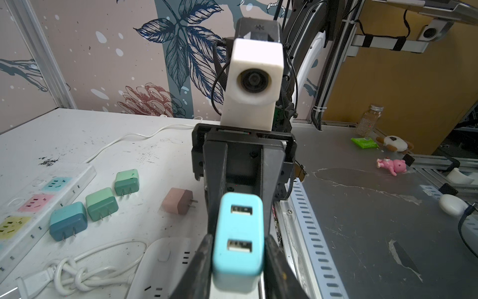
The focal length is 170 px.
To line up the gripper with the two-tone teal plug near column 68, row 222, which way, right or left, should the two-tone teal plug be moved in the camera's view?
right
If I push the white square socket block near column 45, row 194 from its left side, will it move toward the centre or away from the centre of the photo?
toward the centre
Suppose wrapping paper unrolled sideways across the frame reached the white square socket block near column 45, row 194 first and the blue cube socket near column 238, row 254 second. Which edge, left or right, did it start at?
left
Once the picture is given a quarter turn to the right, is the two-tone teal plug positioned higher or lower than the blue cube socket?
higher
